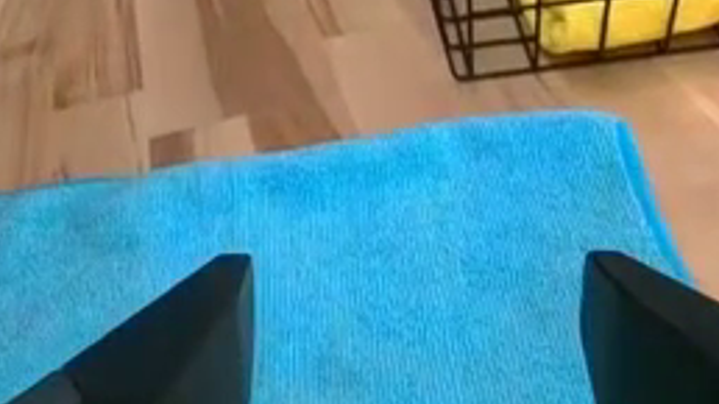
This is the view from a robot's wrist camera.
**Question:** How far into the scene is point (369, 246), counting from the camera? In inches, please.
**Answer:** Close to 13.1 in.

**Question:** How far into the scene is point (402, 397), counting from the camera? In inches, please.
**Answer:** Close to 11.1 in.

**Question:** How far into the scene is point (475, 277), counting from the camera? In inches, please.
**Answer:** Close to 12.4 in.

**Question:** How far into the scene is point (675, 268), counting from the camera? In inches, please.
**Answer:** Close to 12.1 in.

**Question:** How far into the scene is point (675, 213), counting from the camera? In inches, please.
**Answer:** Close to 12.9 in.

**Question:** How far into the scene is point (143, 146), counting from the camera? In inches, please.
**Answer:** Close to 15.6 in.

